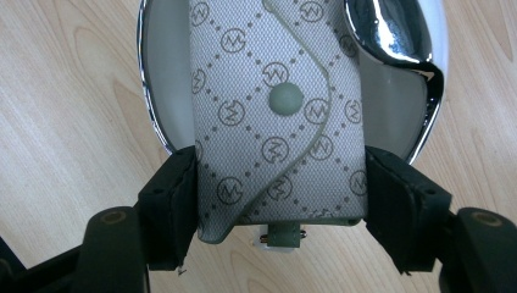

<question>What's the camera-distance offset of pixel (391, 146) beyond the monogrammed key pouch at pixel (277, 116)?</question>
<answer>0.9 in.</answer>
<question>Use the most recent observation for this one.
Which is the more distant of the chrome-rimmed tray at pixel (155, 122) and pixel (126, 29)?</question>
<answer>Pixel (126, 29).</answer>
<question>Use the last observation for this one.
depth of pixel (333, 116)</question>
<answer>3.3 in.</answer>
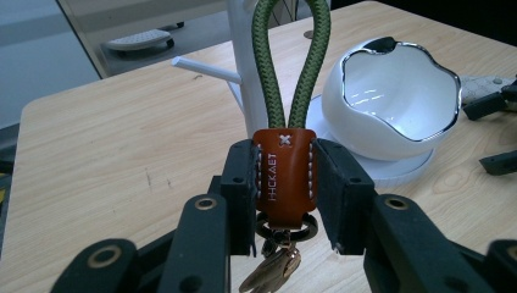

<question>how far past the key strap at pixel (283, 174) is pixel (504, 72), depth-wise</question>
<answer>12.5 in.</answer>
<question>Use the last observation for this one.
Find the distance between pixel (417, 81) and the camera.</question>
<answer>11.8 in.</answer>
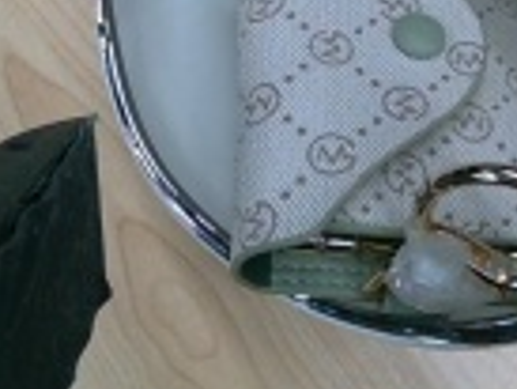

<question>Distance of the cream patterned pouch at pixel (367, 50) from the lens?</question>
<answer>6.1 in.</answer>
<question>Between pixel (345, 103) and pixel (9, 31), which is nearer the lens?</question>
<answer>Pixel (345, 103).</answer>
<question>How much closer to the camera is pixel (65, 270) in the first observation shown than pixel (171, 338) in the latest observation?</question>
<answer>6.8 in.</answer>
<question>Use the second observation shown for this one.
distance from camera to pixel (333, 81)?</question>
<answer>10.3 in.</answer>
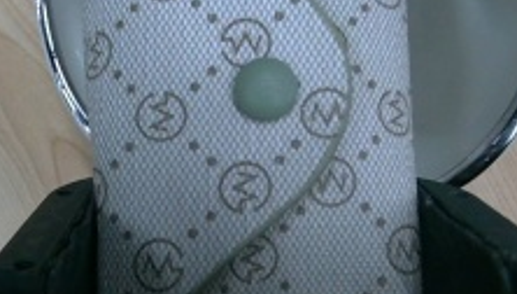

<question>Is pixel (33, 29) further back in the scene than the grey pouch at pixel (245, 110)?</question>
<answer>Yes.</answer>
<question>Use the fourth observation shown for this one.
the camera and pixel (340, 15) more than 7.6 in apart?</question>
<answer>No.</answer>
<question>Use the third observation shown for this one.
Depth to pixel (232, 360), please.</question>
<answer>9.1 in.</answer>
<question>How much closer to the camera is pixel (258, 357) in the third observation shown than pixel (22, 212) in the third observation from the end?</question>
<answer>2.2 in.</answer>
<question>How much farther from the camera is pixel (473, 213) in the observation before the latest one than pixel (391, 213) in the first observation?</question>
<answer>2.8 in.</answer>
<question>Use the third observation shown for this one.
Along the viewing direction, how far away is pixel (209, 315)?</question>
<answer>9.1 in.</answer>
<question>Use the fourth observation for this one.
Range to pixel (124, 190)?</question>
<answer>3.2 in.</answer>
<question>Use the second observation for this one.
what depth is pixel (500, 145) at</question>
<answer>12.4 in.</answer>
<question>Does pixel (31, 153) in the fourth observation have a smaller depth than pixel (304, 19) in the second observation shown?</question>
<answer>Yes.</answer>
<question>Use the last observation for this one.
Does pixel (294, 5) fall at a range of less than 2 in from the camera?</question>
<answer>No.</answer>
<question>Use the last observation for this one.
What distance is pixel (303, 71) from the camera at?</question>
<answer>3.3 in.</answer>
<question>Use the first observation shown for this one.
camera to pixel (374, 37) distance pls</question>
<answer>3.3 in.</answer>
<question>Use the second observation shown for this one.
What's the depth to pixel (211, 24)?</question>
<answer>80.3 in.</answer>
